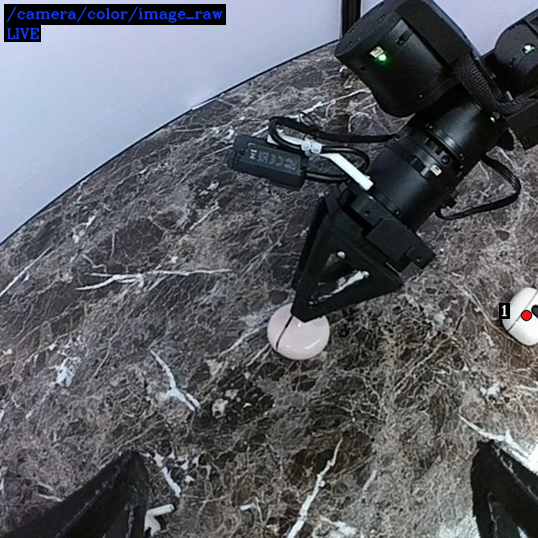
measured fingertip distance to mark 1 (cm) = 28.1
